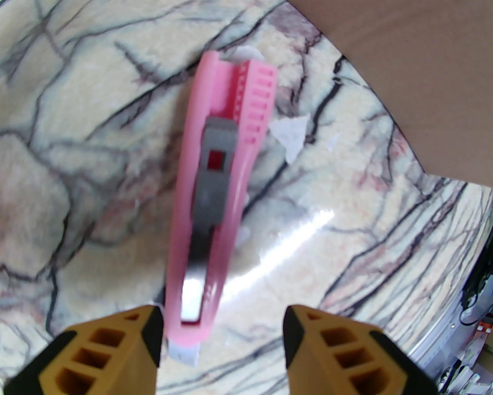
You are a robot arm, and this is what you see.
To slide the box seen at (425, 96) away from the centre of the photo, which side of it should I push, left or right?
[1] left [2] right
1
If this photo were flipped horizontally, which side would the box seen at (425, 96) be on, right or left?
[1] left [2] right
1
